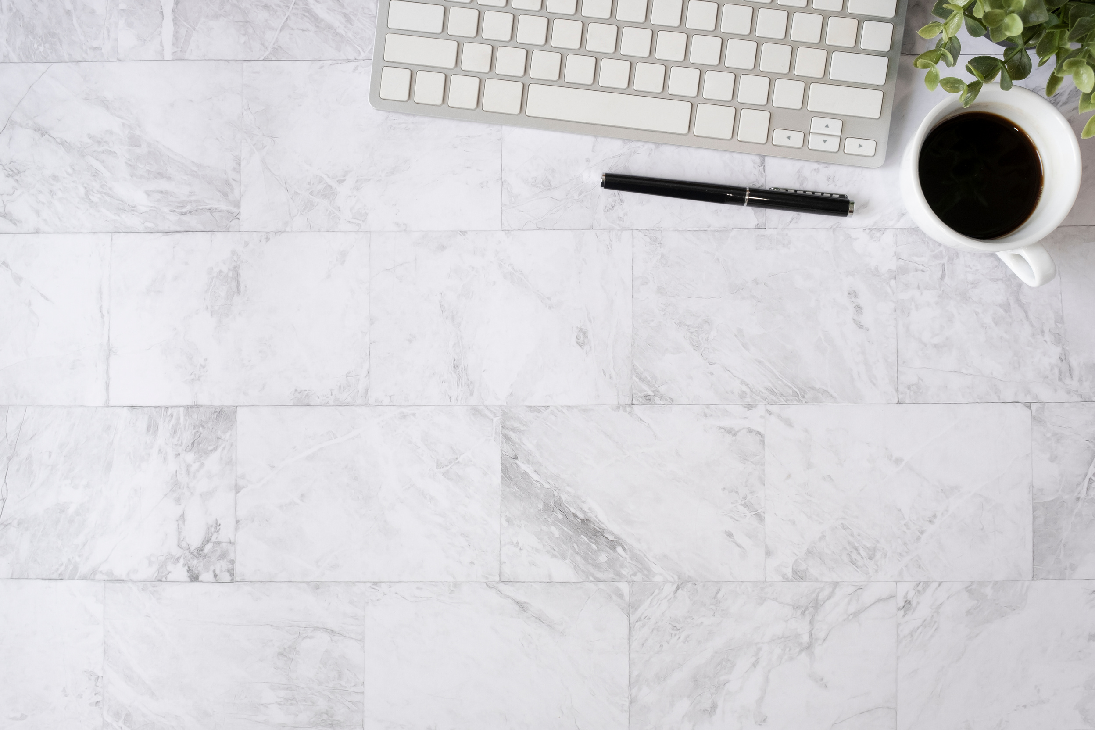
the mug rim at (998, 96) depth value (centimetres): 39.8
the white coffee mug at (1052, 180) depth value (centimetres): 40.2
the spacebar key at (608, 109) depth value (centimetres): 42.7
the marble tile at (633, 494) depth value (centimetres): 44.0
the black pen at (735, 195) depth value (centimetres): 42.8
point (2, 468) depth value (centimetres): 44.8
